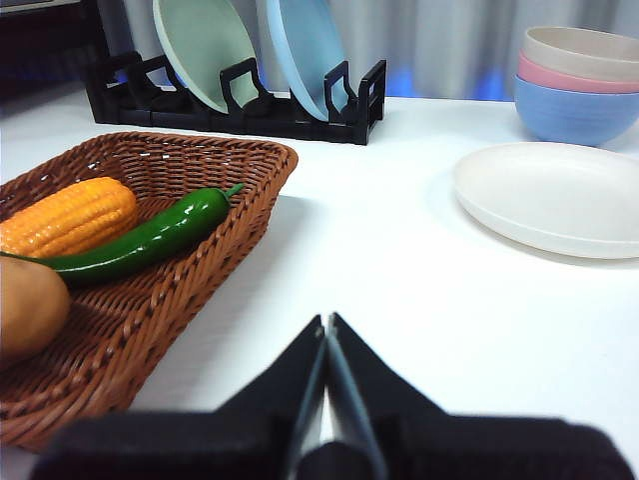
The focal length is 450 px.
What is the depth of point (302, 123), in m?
0.572
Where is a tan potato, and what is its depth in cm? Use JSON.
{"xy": [29, 305], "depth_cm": 22.6}
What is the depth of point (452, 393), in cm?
24.2
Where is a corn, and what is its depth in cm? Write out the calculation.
Pixel: (69, 216)
Endpoints: (55, 193), (80, 252)
Size in pixels = √((80 − 55)² + (252 − 193)²) = 64 px
True size ≈ 4.4 cm
Distance = focal length × true size ÷ size in pixels = 450 × 4.4 ÷ 64 = 30.9 cm
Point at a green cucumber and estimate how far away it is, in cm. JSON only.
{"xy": [151, 239], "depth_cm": 31.0}
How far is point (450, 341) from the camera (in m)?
0.274
